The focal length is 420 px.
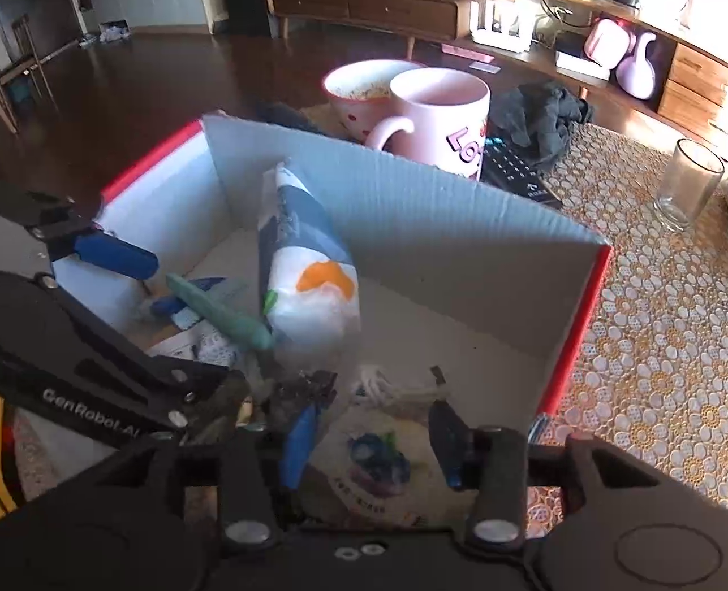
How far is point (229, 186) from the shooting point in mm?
314

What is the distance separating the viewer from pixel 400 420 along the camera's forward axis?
189 millimetres

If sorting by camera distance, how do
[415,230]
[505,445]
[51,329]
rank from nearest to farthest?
[505,445]
[51,329]
[415,230]

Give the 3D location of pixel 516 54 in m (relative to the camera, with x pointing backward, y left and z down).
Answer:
(-1.419, -0.603, -0.980)

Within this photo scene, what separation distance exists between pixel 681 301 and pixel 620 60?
4.601 ft

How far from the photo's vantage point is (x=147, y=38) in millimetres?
2815

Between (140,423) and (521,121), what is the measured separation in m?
0.413

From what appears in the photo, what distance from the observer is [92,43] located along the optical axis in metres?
3.382

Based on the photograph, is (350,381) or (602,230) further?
(602,230)

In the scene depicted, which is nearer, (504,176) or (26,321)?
(26,321)

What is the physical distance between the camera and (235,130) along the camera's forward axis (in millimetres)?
264

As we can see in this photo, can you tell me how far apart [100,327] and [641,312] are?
13.29 inches

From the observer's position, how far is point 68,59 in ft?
10.336

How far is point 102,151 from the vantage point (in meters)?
1.577

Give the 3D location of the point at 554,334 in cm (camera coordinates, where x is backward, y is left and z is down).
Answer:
(-22.6, -11.0, 2.2)

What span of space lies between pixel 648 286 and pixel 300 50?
222.3 cm

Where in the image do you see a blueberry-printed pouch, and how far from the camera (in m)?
[378,464], 0.179 m

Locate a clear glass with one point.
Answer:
[689, 184]

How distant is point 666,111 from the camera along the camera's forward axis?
1.080 m
